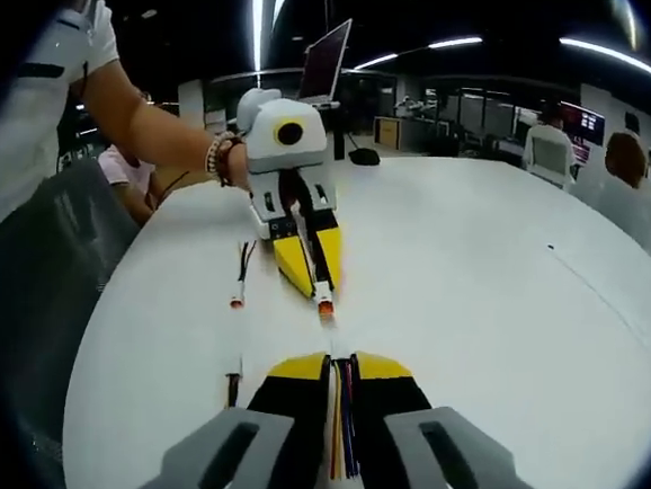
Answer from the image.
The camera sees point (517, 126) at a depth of 305 cm.
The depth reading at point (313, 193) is 22 cm.
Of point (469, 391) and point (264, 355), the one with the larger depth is point (264, 355).
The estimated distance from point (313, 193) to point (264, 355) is 15 cm.
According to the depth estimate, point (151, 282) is 21 cm from the camera.
